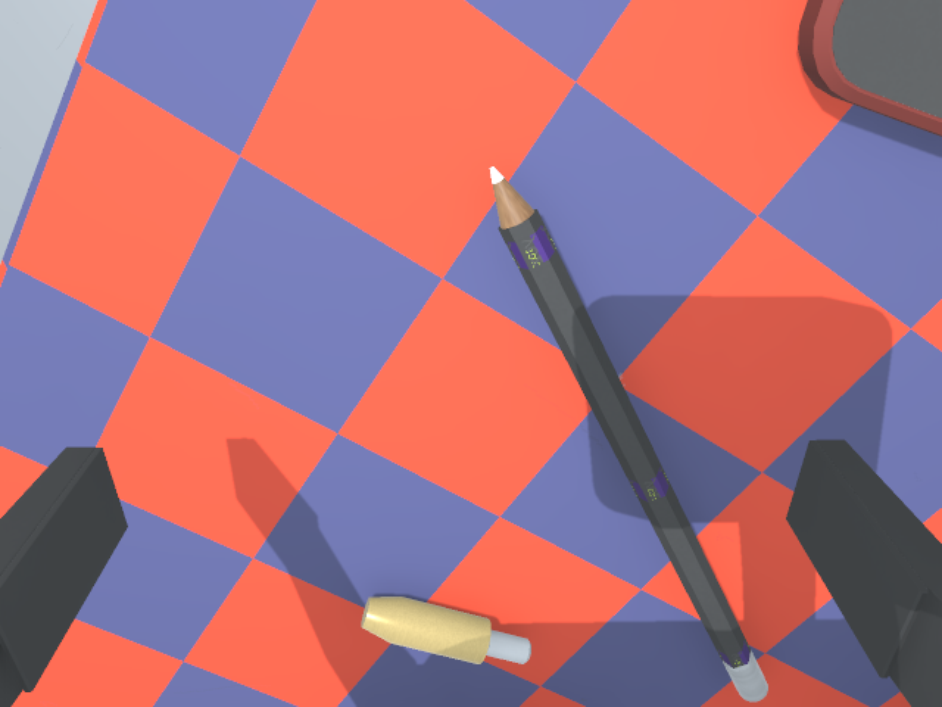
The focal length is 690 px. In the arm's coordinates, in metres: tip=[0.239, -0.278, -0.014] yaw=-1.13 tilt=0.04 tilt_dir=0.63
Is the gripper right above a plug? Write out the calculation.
Plug: at (440, 631)
Where the gripper would land: (460, 386)
Error right in the picture ≈ -0.005 m
Error up in the picture ≈ -0.056 m
Picture right, in the arm's axes = (cos(yaw), sin(yaw)) = (cos(-1.13), sin(-1.13)) = (0.427, -0.904)
Picture up, in the arm's axes = (-sin(yaw), cos(yaw)) = (0.904, 0.427)
Move = error right · picture right + error up · picture up = -0.005 · (0.427, -0.904) + (-0.056) · (0.904, 0.427) = (-0.053, -0.019) m
Goal = tip + move = (0.239, -0.278) + (-0.053, -0.019) = (0.186, -0.297) m
Distance to move = √((-0.053)² + (-0.019)²) = 0.056 m
Lined up (within 0.02 m)? 0.056 ≥ 0.02, so no
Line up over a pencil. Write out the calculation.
Pencil: at (623, 427)
Where the gripper would land: (460, 386)
Error right in the picture ≈ 0.031 m
Error up in the picture ≈ -0.006 m
Picture right, in the arm's axes = (cos(yaw), sin(yaw)) = (cos(-1.13), sin(-1.13)) = (0.427, -0.904)
Picture up, in the arm's axes = (-sin(yaw), cos(yaw)) = (0.904, 0.427)
Move = error right · picture right + error up · picture up = 0.031 · (0.427, -0.904) + (-0.006) · (0.904, 0.427) = (0.008, -0.031) m
Goal = tip + move = (0.239, -0.278) + (0.008, -0.031) = (0.247, -0.309) m
Distance to move = √(0.008² + (-0.031)²) = 0.032 m
Lined up before moving (within 0.02 m)? 0.032 ≥ 0.02, so no
